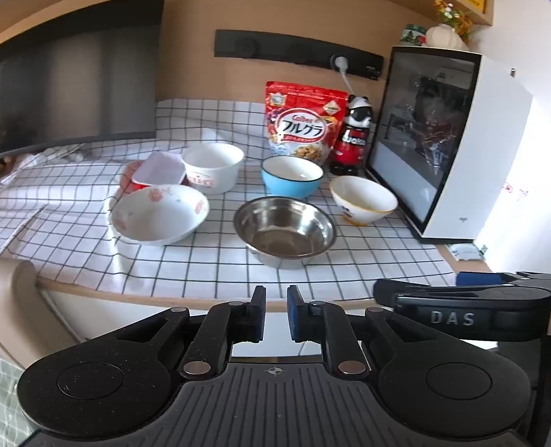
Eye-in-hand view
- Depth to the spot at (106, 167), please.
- 56.6 cm
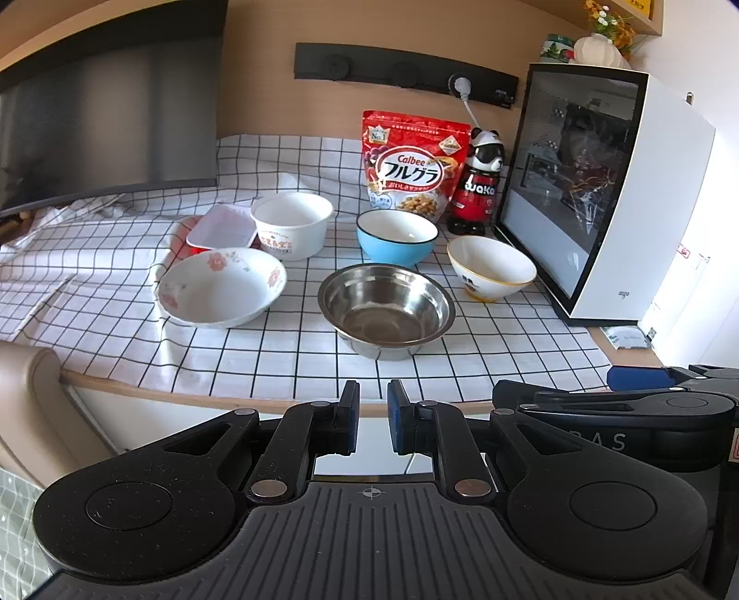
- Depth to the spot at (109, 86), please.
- 47.5 cm
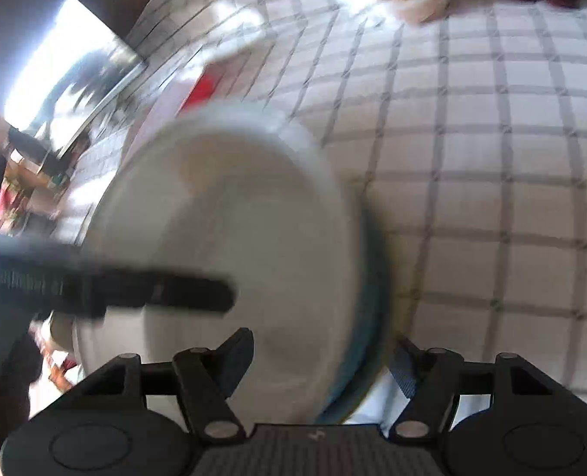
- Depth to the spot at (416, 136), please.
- 21.4 cm
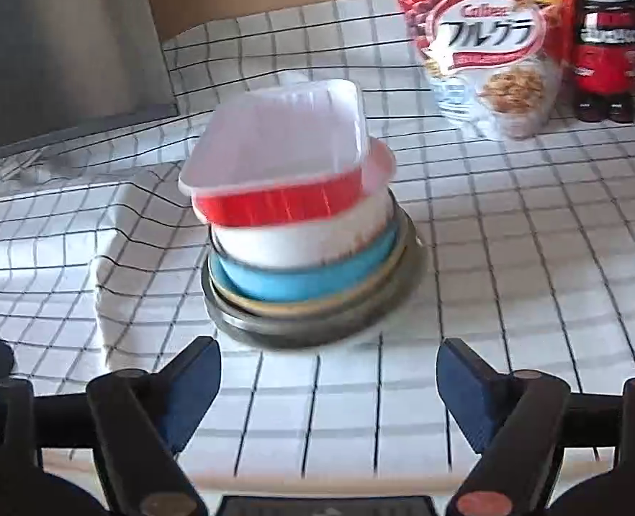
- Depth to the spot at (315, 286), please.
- 35.6 cm
